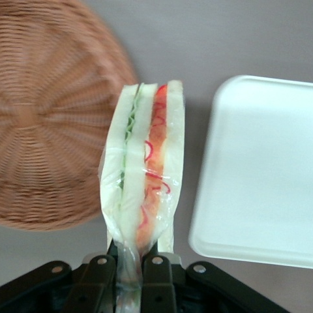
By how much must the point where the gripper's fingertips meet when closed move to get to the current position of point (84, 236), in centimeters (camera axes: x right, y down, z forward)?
(-10.1, 7.3, 23.6)

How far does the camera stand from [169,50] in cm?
29.8

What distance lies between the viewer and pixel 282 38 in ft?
0.945

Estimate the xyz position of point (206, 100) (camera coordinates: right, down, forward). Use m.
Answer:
(0.063, -0.069, 0.316)

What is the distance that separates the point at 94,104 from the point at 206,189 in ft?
0.620

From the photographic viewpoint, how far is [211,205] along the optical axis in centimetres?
36.5

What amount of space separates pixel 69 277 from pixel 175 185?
65 mm

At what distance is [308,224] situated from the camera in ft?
1.203

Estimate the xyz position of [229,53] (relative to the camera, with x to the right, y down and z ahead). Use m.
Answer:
(0.085, -0.121, 0.296)

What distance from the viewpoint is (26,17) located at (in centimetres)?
27.8

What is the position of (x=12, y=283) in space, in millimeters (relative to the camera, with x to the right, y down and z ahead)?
(-58, 51, 100)

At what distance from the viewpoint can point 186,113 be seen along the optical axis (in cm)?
32.3

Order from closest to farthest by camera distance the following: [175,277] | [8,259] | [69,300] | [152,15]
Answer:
[69,300]
[175,277]
[152,15]
[8,259]

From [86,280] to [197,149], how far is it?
0.850 feet

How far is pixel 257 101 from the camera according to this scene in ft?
1.022

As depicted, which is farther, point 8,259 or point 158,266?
point 8,259

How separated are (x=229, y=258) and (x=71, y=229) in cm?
25.1

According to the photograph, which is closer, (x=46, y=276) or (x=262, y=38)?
(x=46, y=276)

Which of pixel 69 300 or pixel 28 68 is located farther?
pixel 28 68

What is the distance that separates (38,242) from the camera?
16.02 inches

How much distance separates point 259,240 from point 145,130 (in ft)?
1.048

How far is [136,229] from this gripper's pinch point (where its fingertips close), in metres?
0.041

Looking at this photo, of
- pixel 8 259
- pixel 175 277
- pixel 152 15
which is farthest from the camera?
pixel 8 259

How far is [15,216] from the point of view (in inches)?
13.19

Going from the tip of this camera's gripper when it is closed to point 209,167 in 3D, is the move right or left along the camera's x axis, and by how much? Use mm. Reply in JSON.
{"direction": "right", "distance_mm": 84}

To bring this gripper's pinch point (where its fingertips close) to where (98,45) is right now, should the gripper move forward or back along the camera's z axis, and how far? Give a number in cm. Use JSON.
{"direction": "forward", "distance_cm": 8.0}
